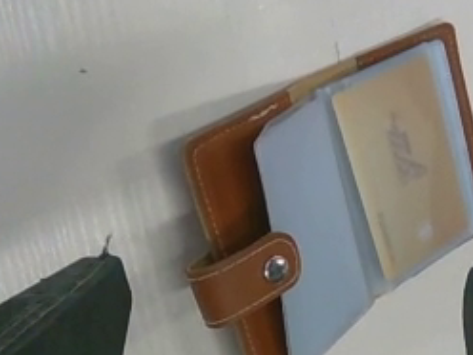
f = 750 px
To keep a napkin apart from the gold credit card located at <393, 128>, which side of the photo, left or right, should it be placed on?
[a] right [b] left
=> [b] left
Facing the same way as the lens, would the gold credit card located at <393, 128> be off to your left or right?
[a] left [b] right
=> [b] right
